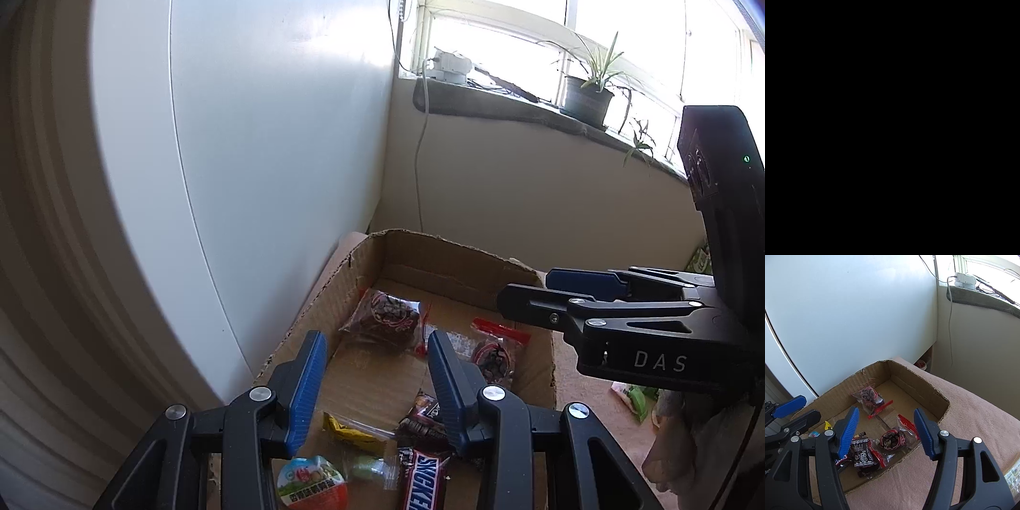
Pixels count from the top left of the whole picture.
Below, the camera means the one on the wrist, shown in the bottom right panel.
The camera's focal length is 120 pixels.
- the pink cloth at (982, 423) range from camera: 0.180 m
- distance between the box at (941, 401) and the red-edged pack at (870, 399): 0.122 m
- the red-edged pack at (870, 399) depth: 0.213 m
- the point at (852, 426) observed depth: 0.095 m
- foreground pick, the point at (799, 334) vs the point at (939, 314): the point at (799, 334)
- the box at (941, 401) camera range: 0.175 m
